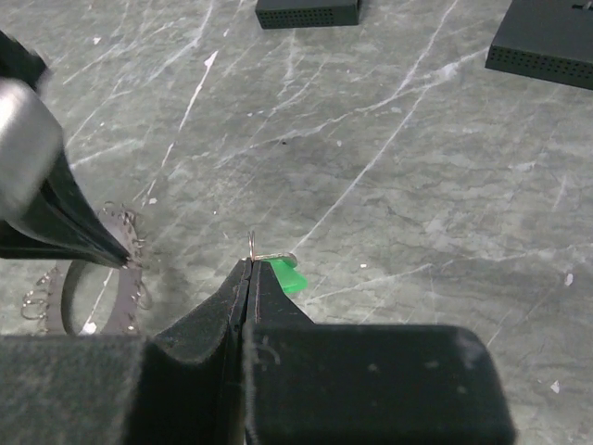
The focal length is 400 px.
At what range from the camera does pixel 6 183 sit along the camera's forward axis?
125mm

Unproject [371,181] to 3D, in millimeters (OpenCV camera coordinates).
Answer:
(59, -33, 324)

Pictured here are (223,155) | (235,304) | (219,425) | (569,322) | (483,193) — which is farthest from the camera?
(223,155)

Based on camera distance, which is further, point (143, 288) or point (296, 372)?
point (143, 288)

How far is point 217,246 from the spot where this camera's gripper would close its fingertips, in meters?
0.194

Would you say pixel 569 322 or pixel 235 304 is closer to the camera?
pixel 235 304

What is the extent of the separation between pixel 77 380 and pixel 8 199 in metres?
0.129

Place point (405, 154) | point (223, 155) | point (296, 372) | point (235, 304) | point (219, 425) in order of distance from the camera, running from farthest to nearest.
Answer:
point (223, 155), point (405, 154), point (235, 304), point (219, 425), point (296, 372)

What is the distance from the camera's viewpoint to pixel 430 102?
33.6 centimetres

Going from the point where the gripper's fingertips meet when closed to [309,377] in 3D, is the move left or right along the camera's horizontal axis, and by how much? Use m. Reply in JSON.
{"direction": "right", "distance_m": 0.017}

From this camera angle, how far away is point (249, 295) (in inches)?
4.17

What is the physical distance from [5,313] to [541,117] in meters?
0.493

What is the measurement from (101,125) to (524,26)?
0.403 m

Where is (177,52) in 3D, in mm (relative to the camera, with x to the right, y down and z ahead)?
(-132, -188, 434)

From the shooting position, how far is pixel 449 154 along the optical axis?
31.6 cm

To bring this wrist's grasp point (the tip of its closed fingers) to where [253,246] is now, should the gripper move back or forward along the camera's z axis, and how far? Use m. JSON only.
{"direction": "forward", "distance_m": 0.179}

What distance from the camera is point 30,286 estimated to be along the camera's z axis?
36.8 cm

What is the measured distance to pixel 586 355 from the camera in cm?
25.0

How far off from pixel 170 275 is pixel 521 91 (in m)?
0.318

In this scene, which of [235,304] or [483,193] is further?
[483,193]

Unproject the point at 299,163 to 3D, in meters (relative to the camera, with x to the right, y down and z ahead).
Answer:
(0.002, -0.050, 0.345)

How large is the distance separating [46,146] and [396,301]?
0.762 feet

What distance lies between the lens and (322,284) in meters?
0.303

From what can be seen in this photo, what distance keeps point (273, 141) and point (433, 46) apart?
161 mm

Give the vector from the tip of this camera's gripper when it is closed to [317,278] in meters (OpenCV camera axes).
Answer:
(0.031, 0.024, 0.156)

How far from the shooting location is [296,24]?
1.307 feet

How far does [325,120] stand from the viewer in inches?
13.95
